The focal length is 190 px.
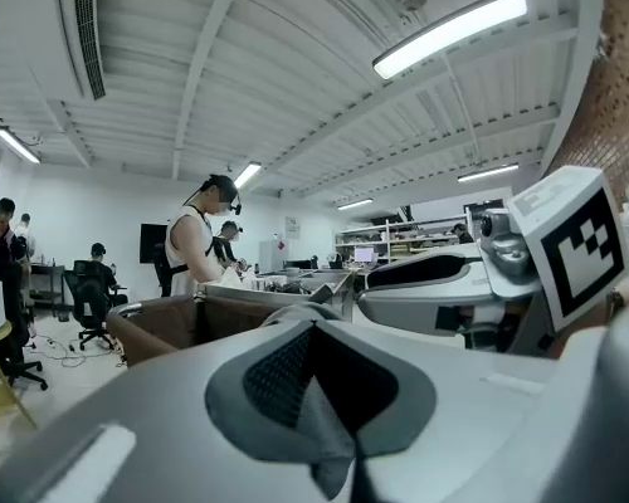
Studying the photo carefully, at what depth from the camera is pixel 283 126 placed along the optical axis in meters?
2.17

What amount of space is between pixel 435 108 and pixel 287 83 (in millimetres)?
1842

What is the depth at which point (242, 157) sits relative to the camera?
2.81 meters

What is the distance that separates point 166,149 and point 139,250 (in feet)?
5.70

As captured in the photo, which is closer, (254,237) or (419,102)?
(419,102)

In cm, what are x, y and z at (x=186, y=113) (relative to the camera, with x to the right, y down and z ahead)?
(-145.0, -151.9, 156.6)

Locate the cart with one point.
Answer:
(156, 323)

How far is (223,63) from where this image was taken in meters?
1.15

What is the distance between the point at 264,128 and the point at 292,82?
83.7 cm

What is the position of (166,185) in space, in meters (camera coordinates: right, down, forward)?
(-2.734, -1.159, 2.843)

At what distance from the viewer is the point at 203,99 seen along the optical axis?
154.5cm

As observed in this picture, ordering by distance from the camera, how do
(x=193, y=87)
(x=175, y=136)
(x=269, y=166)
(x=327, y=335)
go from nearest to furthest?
(x=327, y=335) < (x=193, y=87) < (x=175, y=136) < (x=269, y=166)

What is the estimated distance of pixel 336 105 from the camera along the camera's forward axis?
1.83 m

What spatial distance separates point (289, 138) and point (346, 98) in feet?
3.34

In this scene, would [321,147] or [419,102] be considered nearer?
[419,102]

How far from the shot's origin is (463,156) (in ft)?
9.21

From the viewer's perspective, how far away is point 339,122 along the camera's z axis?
6.659 ft

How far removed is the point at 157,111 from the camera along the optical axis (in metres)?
1.52
